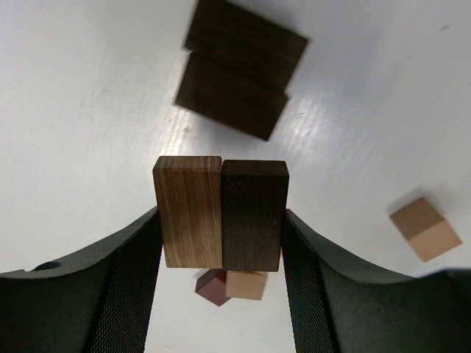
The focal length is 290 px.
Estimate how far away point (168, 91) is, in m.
0.185
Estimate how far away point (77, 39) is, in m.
0.171
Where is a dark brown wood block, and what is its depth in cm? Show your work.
Pixel: (254, 185)
Edges: (222, 215), (283, 215)
Span in pixels = 283 − 222 = 61 px
Real span ≈ 2.8 cm
Depth = focal length × real span / span in pixels = 290 × 2.8 / 61 = 13.3 cm
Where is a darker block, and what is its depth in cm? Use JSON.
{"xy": [211, 283], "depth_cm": 25.3}
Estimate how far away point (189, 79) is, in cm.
15.1
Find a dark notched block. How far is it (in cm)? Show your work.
Pixel: (219, 95)
Edges: (183, 77), (276, 120)
Span in pixels = √((276 − 183)² + (120 − 77)²) = 102 px
Real span ≈ 5.5 cm
Depth = focal length × real span / span in pixels = 290 × 5.5 / 102 = 15.6 cm
